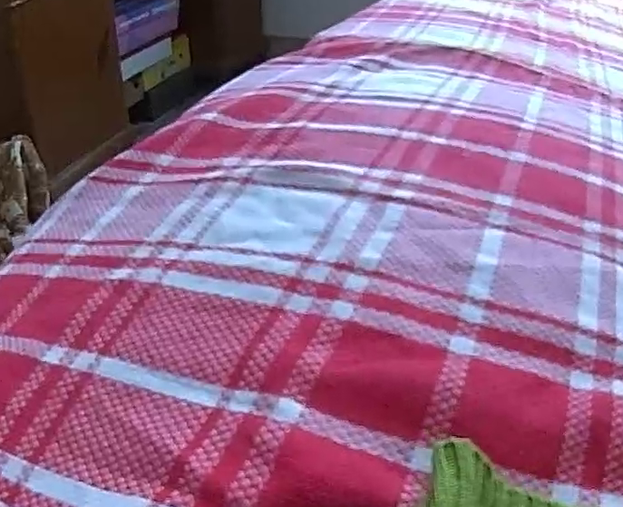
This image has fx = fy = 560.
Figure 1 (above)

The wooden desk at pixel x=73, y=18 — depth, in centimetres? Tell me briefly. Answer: Roughly 117.8 cm from the viewpoint.
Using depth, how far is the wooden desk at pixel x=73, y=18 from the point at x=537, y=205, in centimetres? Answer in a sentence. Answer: My estimate is 130.4 cm.
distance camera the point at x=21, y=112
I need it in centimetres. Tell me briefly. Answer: 117.1 cm.
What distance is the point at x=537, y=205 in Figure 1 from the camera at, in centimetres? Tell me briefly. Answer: Roughly 22.0 cm.
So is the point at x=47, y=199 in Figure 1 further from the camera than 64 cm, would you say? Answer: Yes
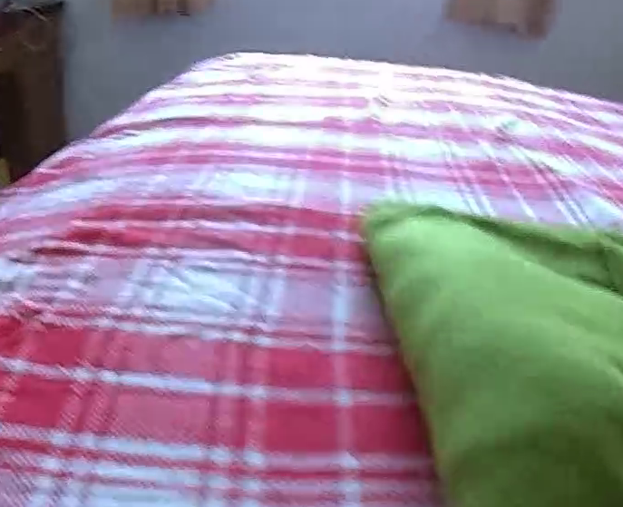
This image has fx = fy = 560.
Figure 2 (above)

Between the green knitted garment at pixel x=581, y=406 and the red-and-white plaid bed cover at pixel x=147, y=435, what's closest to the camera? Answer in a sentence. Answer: The green knitted garment is nearer.
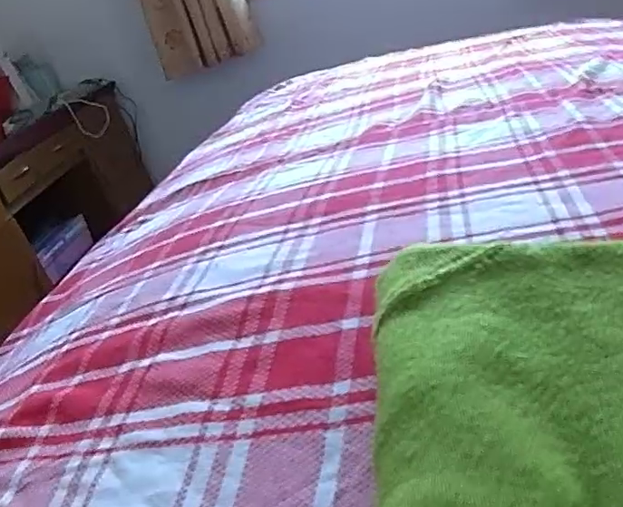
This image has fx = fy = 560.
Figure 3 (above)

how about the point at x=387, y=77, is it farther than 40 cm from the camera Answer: Yes
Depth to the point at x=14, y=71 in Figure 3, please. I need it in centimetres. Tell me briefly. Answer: Close to 198.5 cm.
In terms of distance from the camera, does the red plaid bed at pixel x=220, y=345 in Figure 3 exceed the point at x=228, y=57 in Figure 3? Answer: No
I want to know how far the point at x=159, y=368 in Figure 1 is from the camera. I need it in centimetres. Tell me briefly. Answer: Around 15.6 cm.
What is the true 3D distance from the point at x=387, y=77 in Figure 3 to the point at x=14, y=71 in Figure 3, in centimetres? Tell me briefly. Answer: Roughly 180.8 cm.
